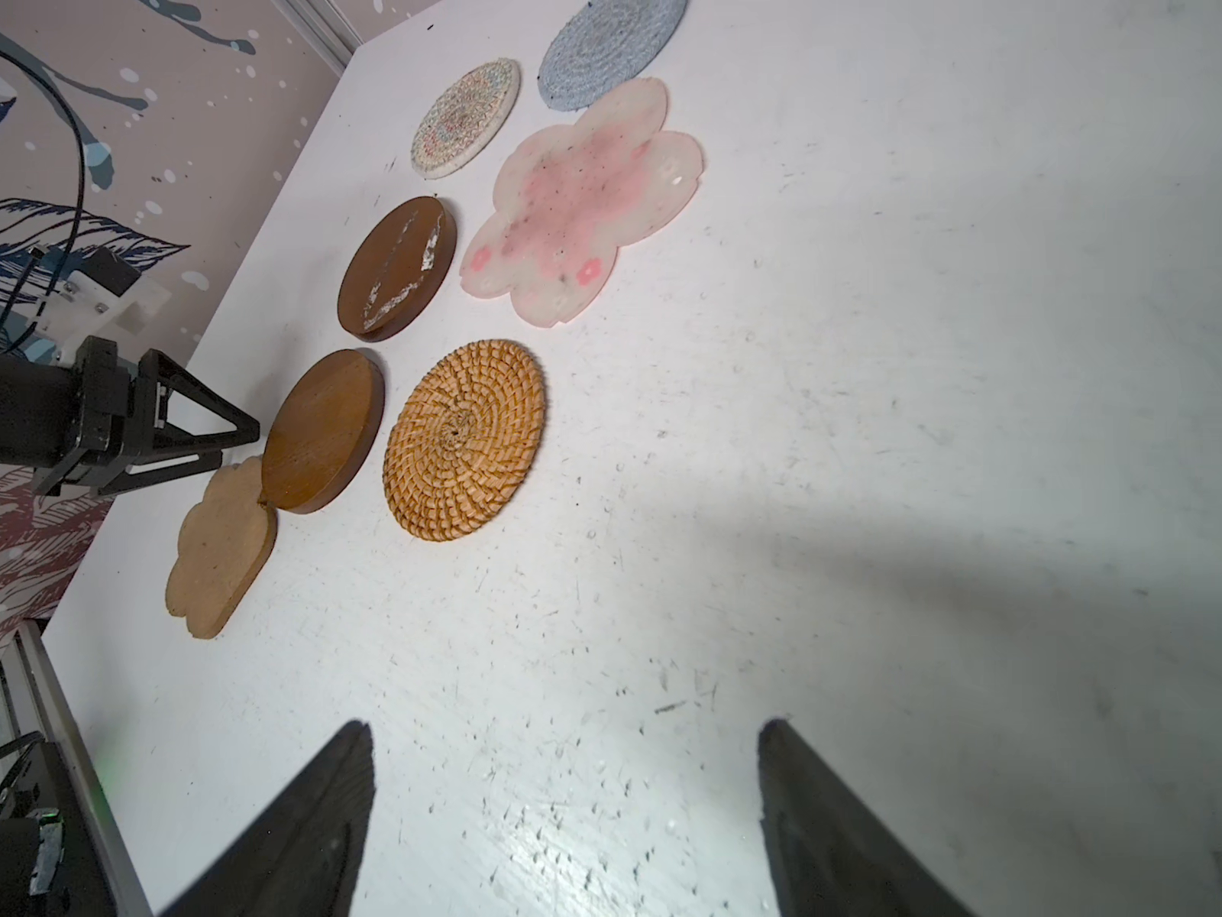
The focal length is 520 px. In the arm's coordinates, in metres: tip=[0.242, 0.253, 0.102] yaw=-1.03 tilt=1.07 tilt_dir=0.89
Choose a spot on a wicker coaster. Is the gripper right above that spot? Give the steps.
Wicker coaster: at (468, 428)
Spot straight below the gripper: (715, 746)
Offset right in the image ≈ -0.107 m
Offset up in the image ≈ 0.139 m
Image right, in the arm's axes = (cos(yaw), sin(yaw)) = (cos(-1.03), sin(-1.03)) = (0.515, -0.857)
Image up, in the arm's axes = (-sin(yaw), cos(yaw)) = (0.857, 0.515)
Move = offset right · image right + offset up · image up = -0.107 · (0.515, -0.857) + 0.139 · (0.857, 0.515) = (0.064, 0.163) m
New position = tip + move = (0.242, 0.253) + (0.064, 0.163) = (0.306, 0.416) m
Distance to move = √(0.064² + 0.163²) = 0.175 m
Lined up (within 0.02 m)? 0.175 ≥ 0.02, so no
